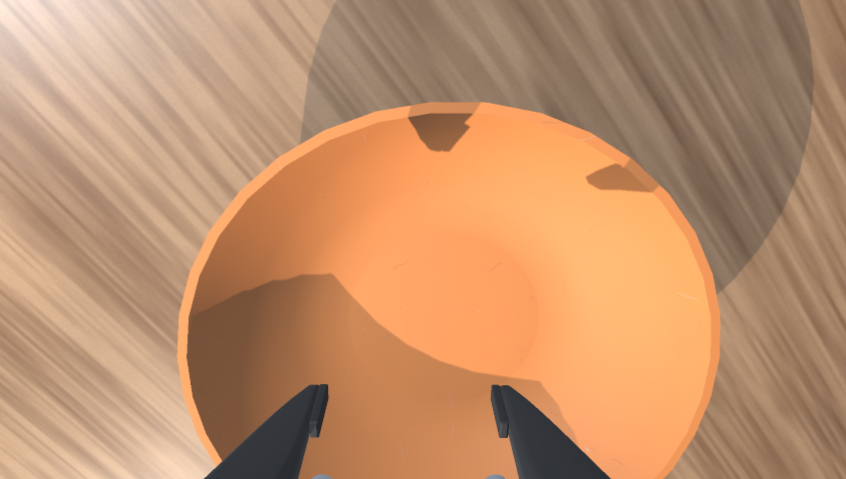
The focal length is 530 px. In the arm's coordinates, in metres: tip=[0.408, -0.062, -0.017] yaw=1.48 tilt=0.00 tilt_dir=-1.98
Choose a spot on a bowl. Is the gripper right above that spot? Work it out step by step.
Bowl: pixel (452, 298)
Spot straight below the gripper: (411, 304)
Error right in the picture ≈ 0.016 m
Error up in the picture ≈ 0.002 m
Picture right, in the arm's axes = (cos(yaw), sin(yaw)) = (cos(1.48), sin(1.48)) = (0.091, 0.996)
Picture up, in the arm's axes = (-sin(yaw), cos(yaw)) = (-0.996, 0.091)
Move = error right × picture right + error up × picture up = 0.016 × (0.091, 0.996) + 0.002 × (-0.996, 0.091) = (-0.001, 0.016) m
Goal = tip + move = (0.408, -0.062) + (-0.001, 0.016) = (0.407, -0.046) m
Length of the move = √((-0.001)² + 0.016²) = 0.016 m
Lined up (within 0.02 m)? 0.016 < 0.02, so yes
